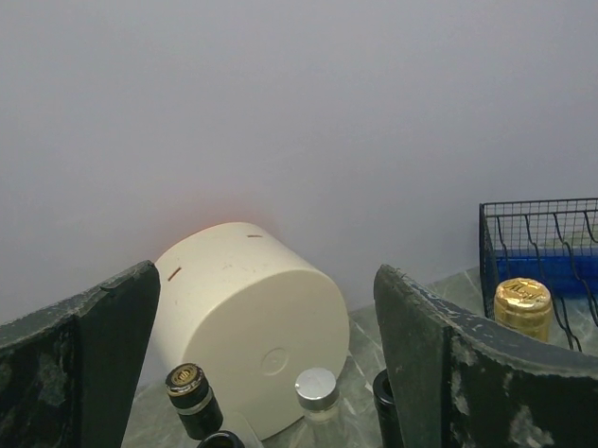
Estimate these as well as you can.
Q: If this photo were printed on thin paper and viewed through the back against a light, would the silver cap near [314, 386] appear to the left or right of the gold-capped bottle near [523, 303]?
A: Right
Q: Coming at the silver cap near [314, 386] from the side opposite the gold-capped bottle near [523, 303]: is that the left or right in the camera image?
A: Left
